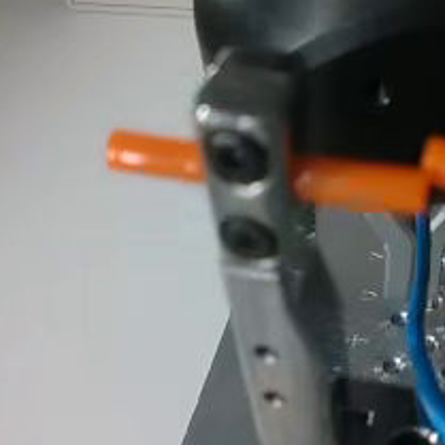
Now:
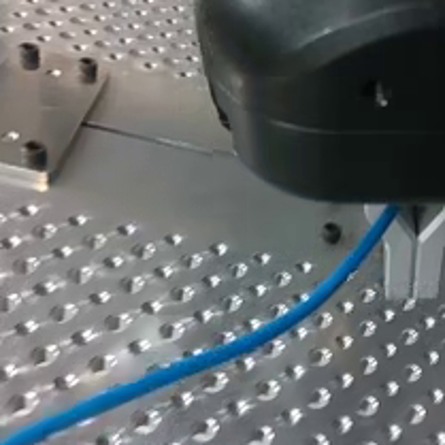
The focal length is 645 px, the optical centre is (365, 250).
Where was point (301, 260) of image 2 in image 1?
out of view
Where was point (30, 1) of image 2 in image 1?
out of view
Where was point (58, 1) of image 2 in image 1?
out of view
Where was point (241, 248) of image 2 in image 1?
out of view
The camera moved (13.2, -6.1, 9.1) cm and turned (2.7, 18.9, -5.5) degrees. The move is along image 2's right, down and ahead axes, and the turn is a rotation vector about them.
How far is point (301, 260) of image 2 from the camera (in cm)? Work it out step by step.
Same point in image 1: out of view, so can't triangulate
Estimated depth ≈ 30.3 cm
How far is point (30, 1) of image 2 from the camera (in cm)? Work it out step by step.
Same point in image 1: out of view, so can't triangulate
Estimated depth ≈ 39.6 cm
